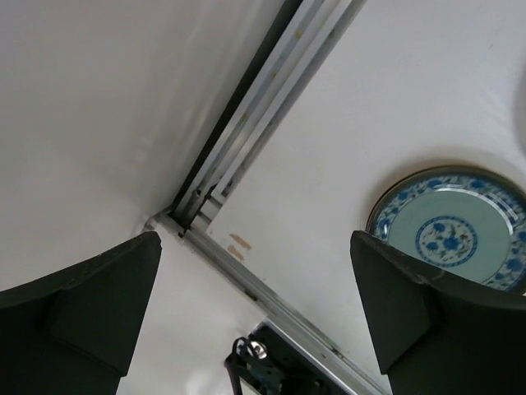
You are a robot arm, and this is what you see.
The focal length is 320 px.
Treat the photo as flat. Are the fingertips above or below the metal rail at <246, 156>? Below.
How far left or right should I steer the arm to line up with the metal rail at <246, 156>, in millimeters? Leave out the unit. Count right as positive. -15
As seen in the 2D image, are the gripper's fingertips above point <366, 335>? Yes.
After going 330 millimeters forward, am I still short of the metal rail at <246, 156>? No.
